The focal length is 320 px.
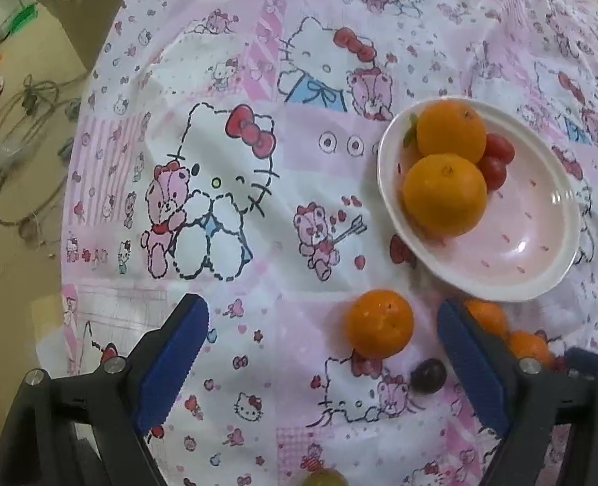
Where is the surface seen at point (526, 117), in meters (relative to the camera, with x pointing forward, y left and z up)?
(0.262, -0.247, 0.132)

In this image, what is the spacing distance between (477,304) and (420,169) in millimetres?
100

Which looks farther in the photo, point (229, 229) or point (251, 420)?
point (229, 229)

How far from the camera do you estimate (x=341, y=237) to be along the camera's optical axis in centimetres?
21.5

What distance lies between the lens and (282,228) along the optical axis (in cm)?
21.0

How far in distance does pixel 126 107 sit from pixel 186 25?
0.105m

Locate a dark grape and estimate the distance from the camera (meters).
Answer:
(427, 376), 0.187 meters

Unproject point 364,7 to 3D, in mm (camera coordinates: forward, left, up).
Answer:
(298, -74, 279)

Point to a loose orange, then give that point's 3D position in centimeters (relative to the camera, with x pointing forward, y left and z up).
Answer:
(379, 321), at (17.4, -4.5, -4.5)

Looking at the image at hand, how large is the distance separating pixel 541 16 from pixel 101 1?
82.4 cm

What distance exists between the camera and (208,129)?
0.219 m

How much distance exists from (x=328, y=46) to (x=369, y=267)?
0.711 ft

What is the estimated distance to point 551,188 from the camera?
0.750 feet

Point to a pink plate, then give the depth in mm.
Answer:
(526, 254), 218 mm

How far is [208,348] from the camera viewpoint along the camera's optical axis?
0.582 feet

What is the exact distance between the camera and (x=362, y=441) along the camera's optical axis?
0.574 feet

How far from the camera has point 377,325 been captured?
17.3 cm

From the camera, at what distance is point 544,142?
0.763 feet

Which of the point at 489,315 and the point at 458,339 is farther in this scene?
the point at 489,315

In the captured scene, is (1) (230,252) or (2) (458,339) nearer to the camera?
(2) (458,339)
